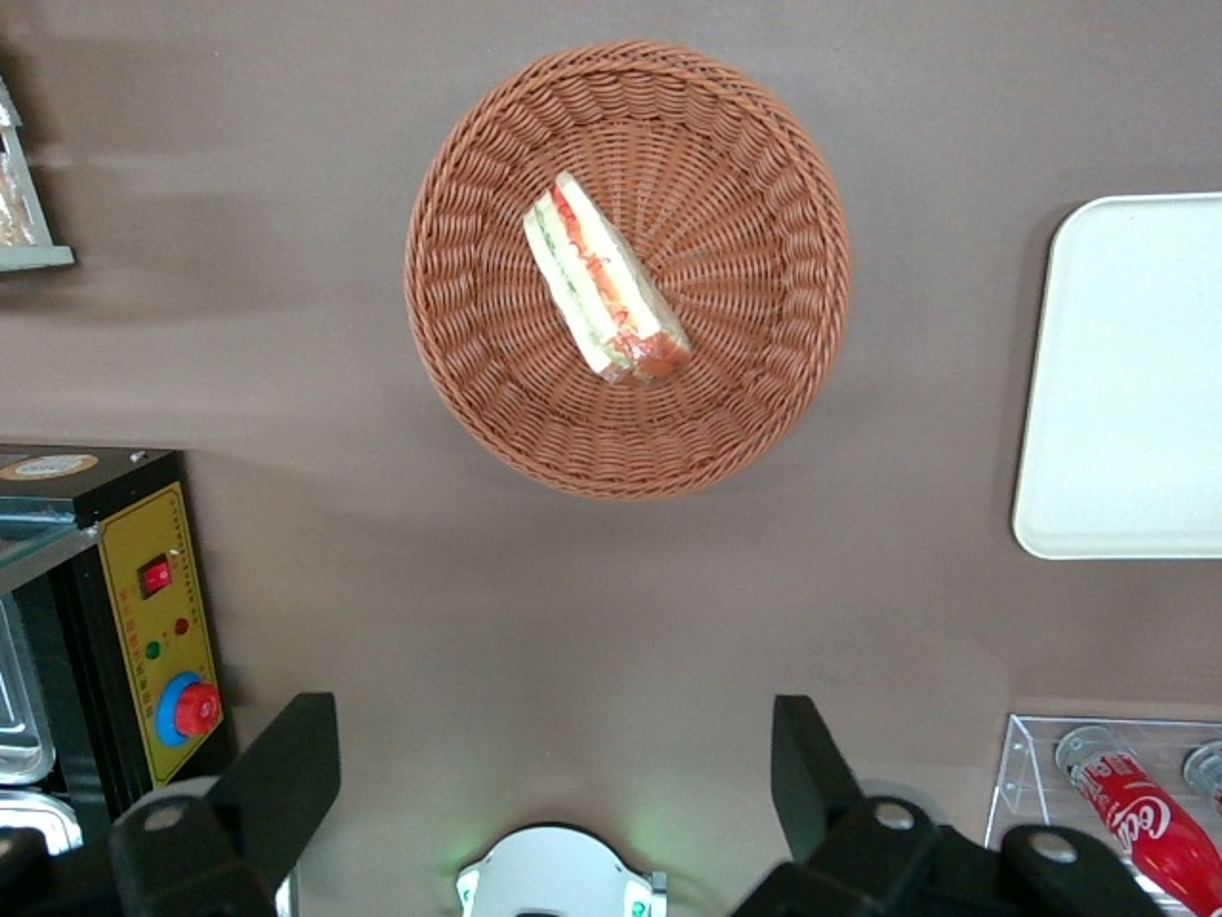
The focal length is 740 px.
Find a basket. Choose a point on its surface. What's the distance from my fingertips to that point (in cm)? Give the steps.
Where the fingertips would meet: at (561, 705), depth: about 16.3 cm
Basket: at (694, 161), depth: about 49.8 cm
Forward = object depth - fingertip depth = 49.8 - 16.3 = 33.5 cm
Right of the fingertips: about 6.5 cm
Down from the fingertips: about -25.9 cm
Straight-line distance = sqrt(forward^2 + right^2 + down^2) = sqrt(33.5^2 + 6.5^2 + (-25.9)^2) = 42.8 cm
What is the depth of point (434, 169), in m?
0.47
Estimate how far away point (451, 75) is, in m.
0.50
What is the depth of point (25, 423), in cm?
60.8
